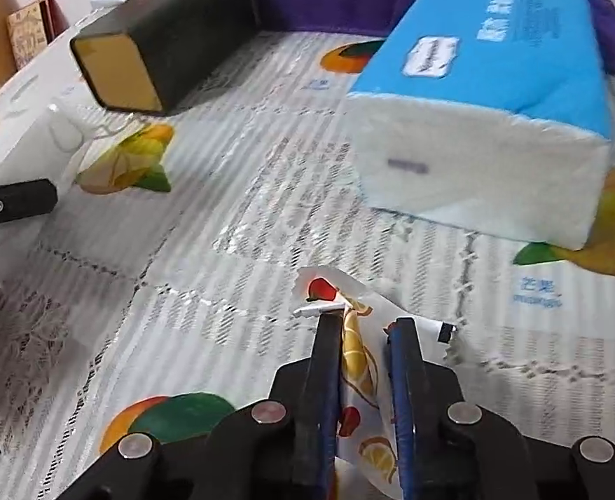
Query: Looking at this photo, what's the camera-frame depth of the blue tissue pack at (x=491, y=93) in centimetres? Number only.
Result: 11.7
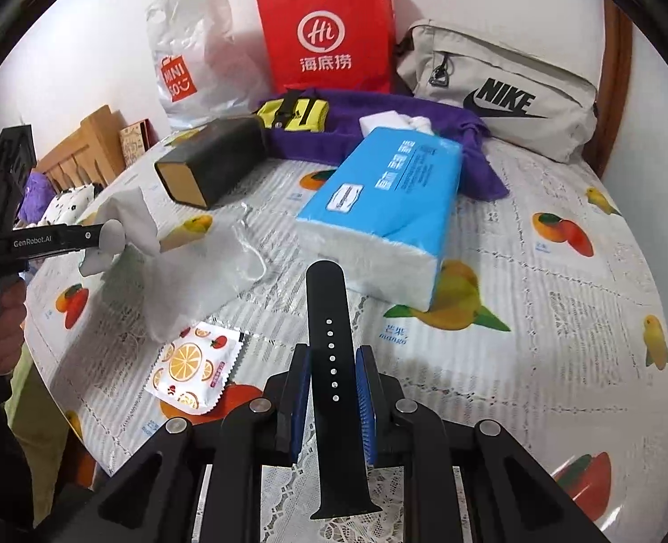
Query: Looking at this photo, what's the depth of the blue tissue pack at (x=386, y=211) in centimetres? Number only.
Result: 15.4
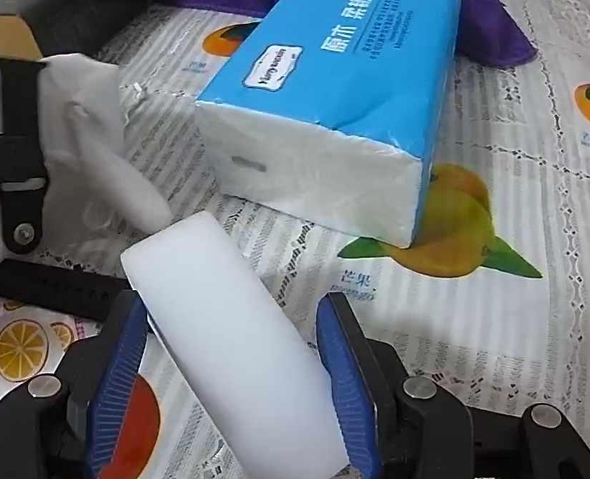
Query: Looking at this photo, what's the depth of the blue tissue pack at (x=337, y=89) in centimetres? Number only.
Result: 15.2
